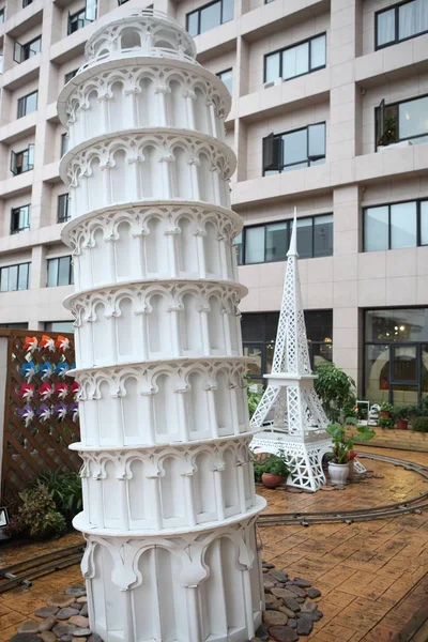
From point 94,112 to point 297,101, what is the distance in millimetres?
15338

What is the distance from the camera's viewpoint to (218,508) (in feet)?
13.7

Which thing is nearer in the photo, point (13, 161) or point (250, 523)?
point (250, 523)

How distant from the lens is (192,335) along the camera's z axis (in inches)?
169

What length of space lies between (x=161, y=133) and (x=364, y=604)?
4599 millimetres

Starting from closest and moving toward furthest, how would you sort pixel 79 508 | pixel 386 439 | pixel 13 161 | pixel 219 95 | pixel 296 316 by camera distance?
1. pixel 219 95
2. pixel 79 508
3. pixel 296 316
4. pixel 386 439
5. pixel 13 161

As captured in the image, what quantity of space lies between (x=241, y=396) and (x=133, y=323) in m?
1.19

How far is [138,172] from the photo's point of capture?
4.30 meters

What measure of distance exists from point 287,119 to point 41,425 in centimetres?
1531

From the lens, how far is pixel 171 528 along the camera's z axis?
4.02m

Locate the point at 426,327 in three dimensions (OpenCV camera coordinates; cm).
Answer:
(649, 21, 1588)

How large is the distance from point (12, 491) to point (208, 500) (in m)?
3.87

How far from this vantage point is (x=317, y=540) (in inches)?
263

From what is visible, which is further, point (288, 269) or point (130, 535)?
point (288, 269)

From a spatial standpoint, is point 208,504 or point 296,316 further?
point 296,316

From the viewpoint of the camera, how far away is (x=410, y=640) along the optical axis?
415 centimetres

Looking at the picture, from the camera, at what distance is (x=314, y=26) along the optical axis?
1831cm

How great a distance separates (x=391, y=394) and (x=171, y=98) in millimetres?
14096

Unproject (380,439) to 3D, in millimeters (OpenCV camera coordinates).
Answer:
(4523, 3214, 14125)

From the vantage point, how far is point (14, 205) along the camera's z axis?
28.4 m

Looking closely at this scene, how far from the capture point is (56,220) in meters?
25.9

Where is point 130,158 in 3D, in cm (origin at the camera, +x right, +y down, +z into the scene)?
(-69, -134, 428)

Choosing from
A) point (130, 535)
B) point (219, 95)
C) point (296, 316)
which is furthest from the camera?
point (296, 316)
